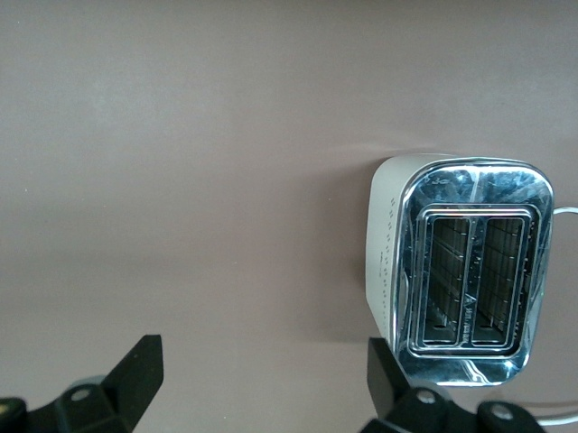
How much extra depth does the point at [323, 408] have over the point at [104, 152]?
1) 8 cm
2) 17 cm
1
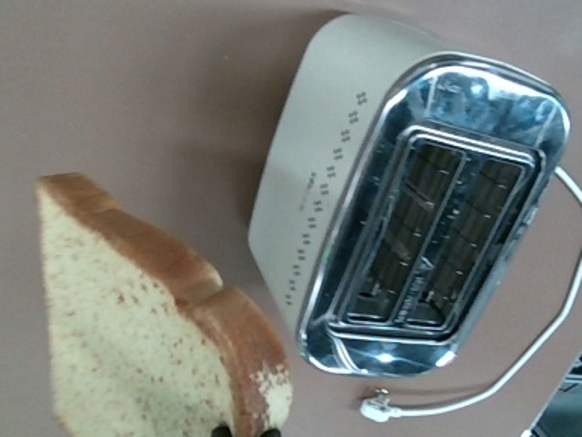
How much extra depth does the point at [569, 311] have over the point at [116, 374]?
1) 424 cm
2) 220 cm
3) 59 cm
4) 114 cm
3
